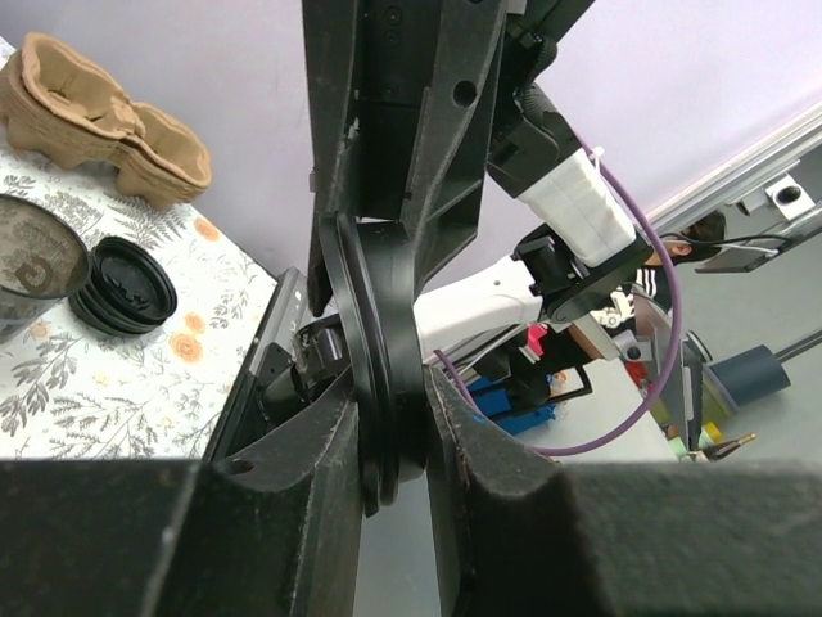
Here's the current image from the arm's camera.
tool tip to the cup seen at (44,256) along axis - 8 in
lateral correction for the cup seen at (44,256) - Left
